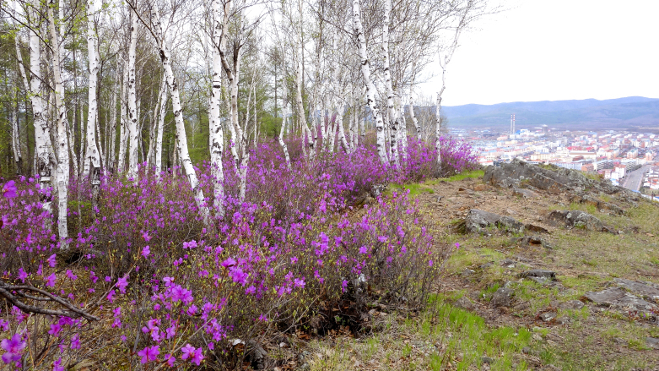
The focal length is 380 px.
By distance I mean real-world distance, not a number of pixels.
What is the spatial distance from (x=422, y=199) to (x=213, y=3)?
5950 millimetres

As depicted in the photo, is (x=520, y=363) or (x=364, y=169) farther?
(x=364, y=169)

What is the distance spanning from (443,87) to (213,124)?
32.8ft

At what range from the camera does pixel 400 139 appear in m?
14.4

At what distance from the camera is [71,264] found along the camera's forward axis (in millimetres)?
5019

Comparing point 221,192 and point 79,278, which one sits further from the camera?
point 221,192

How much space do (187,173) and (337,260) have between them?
2.99 m

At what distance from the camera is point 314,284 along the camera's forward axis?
3.63 metres

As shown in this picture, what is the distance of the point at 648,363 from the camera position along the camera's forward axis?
3077 mm

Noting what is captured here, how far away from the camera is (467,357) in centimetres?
303

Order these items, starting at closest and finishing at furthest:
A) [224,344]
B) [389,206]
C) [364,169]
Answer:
[224,344] < [389,206] < [364,169]

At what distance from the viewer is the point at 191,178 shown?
215 inches

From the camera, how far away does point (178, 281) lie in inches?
135

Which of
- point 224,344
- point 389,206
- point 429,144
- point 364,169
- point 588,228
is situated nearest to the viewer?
point 224,344

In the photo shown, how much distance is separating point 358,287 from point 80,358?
2462 mm

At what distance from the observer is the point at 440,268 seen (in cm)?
457

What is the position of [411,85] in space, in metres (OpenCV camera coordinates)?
(3.39, -4.21, 16.37)

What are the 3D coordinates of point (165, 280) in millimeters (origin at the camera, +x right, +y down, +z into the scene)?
(-1050, 605, 2309)

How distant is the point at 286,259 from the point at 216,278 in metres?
1.14

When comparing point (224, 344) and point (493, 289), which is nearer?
point (224, 344)

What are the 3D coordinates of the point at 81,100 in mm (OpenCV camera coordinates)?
(-10600, -3638, 15094)

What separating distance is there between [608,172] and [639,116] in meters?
84.5

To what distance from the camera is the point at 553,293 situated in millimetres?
4356
